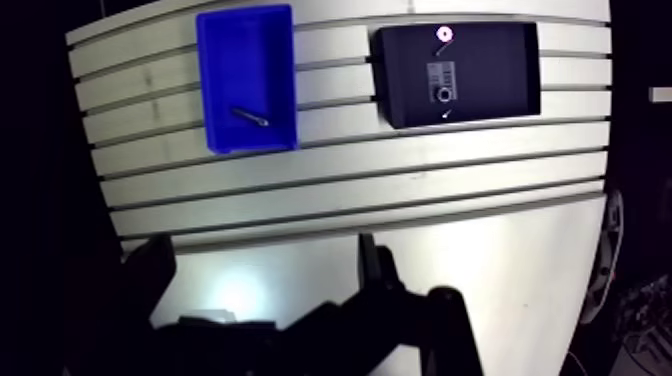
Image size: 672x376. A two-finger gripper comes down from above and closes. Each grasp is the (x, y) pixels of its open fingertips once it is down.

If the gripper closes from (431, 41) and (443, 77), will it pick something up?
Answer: No

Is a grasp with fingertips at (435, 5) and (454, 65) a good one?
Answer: Yes

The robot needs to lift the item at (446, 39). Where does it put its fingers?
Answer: [[435, 14], [453, 54]]

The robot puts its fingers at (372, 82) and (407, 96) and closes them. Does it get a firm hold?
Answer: Yes

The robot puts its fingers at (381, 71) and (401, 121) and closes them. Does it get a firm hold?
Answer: No

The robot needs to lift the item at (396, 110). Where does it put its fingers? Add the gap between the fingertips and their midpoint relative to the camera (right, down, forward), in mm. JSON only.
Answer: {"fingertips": [[373, 95], [405, 79]], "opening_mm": 45, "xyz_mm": [70, -135, 451]}

